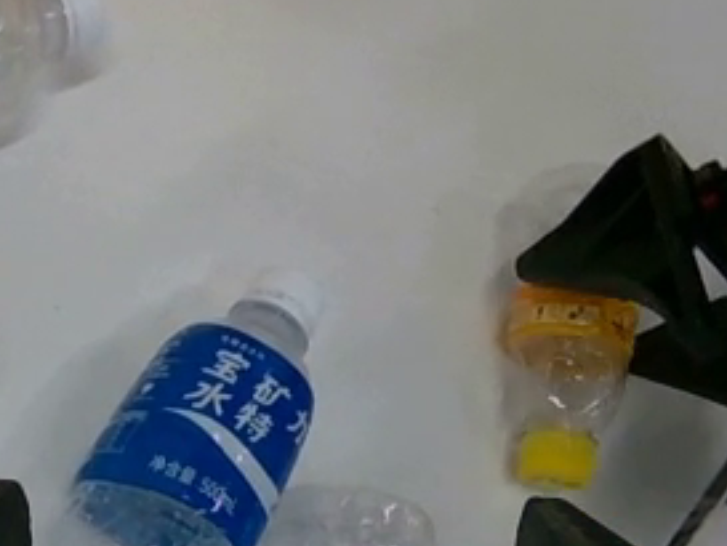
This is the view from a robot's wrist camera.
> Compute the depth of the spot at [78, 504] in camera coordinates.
I'd say 351 millimetres.
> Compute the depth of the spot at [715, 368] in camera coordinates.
I'd say 467 millimetres.
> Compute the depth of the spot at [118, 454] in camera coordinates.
I'd say 326 millimetres.
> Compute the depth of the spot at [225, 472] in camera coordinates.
I'd say 326 millimetres.
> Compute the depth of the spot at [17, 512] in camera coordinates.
I'd say 143 millimetres.
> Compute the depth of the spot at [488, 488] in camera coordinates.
I'd say 458 millimetres.
